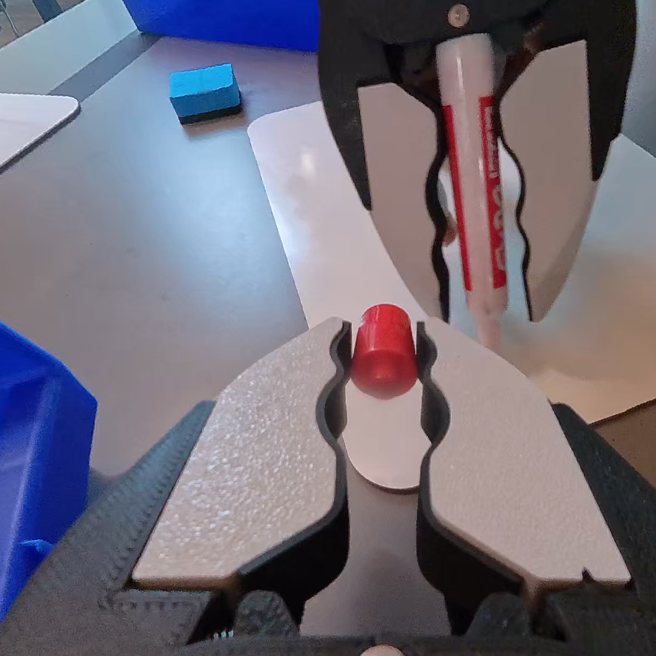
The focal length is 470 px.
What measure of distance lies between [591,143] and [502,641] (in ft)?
0.485

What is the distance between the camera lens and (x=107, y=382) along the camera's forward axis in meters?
0.232

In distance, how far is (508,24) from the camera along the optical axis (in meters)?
0.141

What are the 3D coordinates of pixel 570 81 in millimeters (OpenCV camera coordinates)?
(75, -75, 140)

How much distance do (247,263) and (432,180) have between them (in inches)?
5.16

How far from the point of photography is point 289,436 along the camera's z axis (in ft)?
0.285

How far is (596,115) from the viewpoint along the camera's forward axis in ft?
0.460

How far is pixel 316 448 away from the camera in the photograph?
3.29 inches

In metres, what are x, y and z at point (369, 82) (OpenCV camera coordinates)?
(0.015, -0.082, 0.163)

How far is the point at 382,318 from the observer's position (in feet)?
0.430

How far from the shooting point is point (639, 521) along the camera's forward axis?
6.4cm

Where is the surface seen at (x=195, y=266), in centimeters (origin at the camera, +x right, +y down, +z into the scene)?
(-7.2, -3.3, 27.8)

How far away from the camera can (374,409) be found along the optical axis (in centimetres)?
19.3

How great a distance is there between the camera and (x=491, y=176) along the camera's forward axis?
0.517 ft
